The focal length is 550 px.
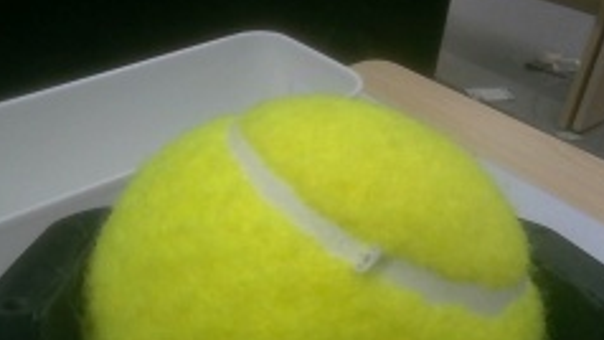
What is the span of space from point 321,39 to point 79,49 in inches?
25.72

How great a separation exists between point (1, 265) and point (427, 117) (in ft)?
1.256

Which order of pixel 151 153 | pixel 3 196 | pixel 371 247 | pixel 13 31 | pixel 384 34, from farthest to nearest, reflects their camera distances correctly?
pixel 384 34
pixel 13 31
pixel 151 153
pixel 3 196
pixel 371 247

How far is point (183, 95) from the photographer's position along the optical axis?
315mm

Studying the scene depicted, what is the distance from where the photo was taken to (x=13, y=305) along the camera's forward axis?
61mm

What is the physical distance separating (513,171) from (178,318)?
412mm

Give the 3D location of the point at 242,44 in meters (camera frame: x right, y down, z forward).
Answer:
(-0.035, -0.073, 0.326)

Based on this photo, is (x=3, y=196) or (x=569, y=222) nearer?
(x=3, y=196)

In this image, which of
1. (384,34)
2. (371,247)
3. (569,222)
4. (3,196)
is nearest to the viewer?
(371,247)

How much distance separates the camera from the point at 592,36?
5.207 feet

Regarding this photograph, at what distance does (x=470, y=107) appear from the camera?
51.4 centimetres

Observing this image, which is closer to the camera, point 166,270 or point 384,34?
point 166,270

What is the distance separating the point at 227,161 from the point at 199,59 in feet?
0.844

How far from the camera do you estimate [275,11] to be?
1298mm

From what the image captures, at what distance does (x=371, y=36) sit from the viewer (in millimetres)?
1483

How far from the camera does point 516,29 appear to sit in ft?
7.864

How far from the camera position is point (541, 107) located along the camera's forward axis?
1.862 meters

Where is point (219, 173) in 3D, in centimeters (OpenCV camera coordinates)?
(-1.0, 0.0, 6.6)

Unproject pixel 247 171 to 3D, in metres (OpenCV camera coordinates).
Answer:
(-0.007, 0.000, 0.066)

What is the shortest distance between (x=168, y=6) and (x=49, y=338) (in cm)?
112.7

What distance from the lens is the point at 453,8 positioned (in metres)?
2.611

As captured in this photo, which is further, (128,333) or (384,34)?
(384,34)

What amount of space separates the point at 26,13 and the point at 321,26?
727 millimetres
